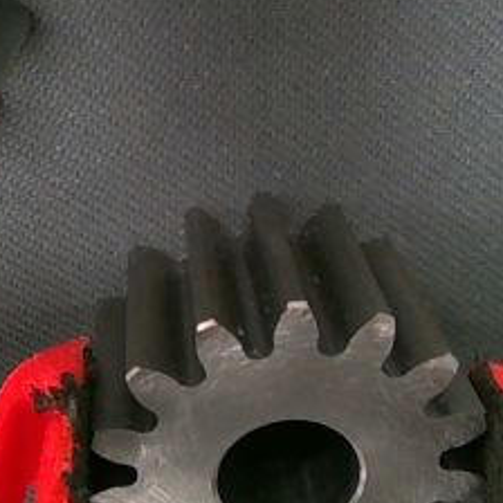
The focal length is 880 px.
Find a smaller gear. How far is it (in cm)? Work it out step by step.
Position in the image: (239, 421)
Edge pixels: (95, 409), (441, 409)
Span in pixels = 441 - 95 = 346 px
Physical span ≈ 3.4 cm
Depth = focal length × physical span / span in pixels = 880 × 3.4 / 346 = 8.6 cm
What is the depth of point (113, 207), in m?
0.106
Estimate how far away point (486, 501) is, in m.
0.088
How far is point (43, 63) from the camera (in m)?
0.098
